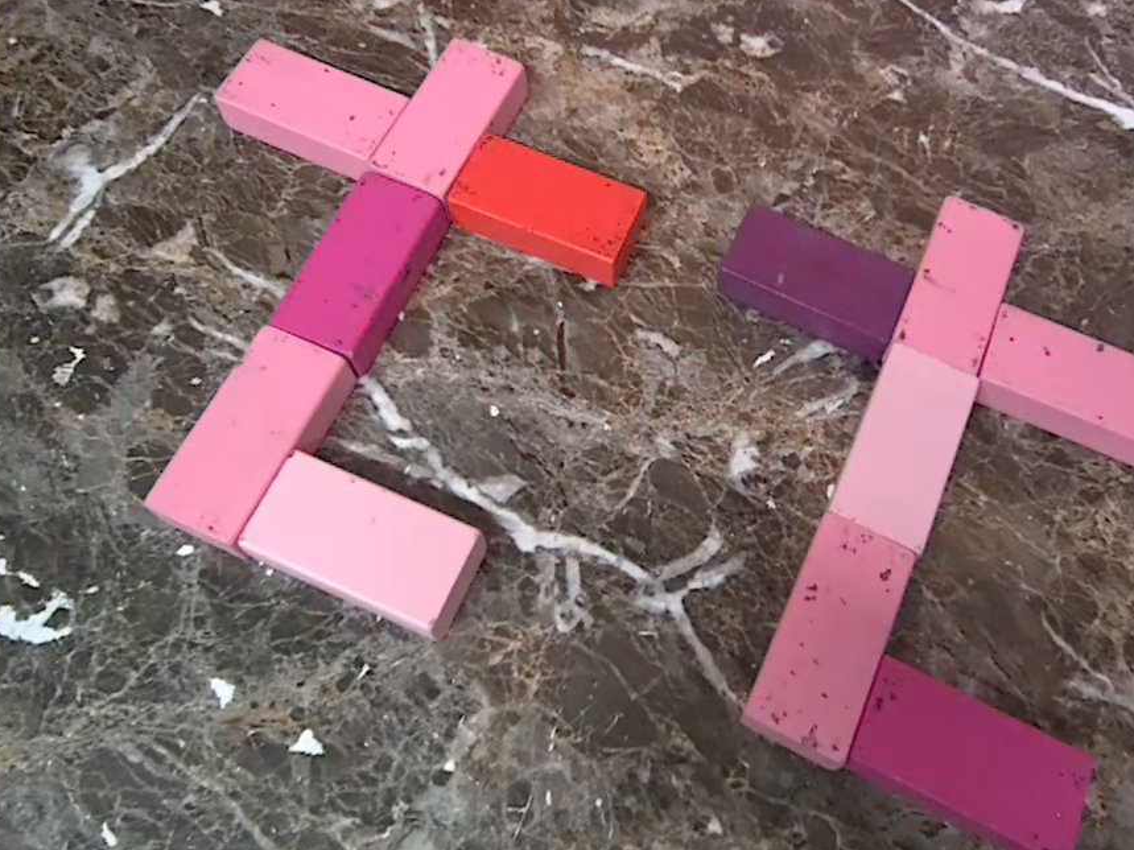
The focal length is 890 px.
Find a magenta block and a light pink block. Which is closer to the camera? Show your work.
Magenta block: pixel (944, 752), depth ≈ 23.6 cm
Light pink block: pixel (1067, 384), depth ≈ 28.2 cm
Compare the depths: 23.6 < 28.2
Closer: magenta block
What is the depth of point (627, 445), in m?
0.279
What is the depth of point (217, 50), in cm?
32.9
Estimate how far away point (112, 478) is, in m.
0.264
